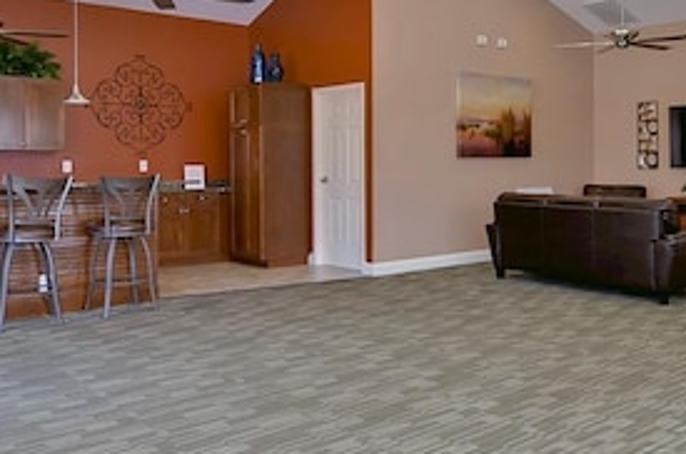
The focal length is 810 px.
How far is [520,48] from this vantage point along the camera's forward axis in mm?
10216

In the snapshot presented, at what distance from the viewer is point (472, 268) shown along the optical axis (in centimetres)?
936

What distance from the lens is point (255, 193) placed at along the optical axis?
32.7ft

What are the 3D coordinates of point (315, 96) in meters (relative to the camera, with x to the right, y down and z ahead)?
(-0.30, -1.63, 10.00)

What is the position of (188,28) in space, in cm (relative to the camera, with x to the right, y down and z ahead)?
(-195, -260, 1076)

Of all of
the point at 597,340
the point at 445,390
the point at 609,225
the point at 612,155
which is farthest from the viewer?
the point at 612,155

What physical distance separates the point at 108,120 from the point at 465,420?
7.48 m

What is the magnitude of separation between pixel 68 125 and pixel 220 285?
2981mm

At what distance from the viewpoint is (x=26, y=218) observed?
7.08 metres

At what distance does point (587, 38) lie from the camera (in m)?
11.0

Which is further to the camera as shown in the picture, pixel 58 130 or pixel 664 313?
pixel 58 130

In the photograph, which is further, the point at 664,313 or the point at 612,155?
the point at 612,155

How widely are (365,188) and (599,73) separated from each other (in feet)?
14.2

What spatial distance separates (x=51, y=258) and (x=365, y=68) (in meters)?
3.85

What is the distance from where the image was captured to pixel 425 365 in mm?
5113

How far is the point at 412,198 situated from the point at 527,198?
1661 mm

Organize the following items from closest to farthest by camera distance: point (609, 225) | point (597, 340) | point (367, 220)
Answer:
point (597, 340), point (609, 225), point (367, 220)

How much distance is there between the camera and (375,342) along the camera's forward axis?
578 centimetres

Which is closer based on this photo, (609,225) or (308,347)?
(308,347)

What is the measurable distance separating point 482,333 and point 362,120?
386 cm

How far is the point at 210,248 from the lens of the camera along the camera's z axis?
10.7 metres

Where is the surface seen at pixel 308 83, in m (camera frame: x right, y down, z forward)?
(-0.39, -1.79, 10.05)

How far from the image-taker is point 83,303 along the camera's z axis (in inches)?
293
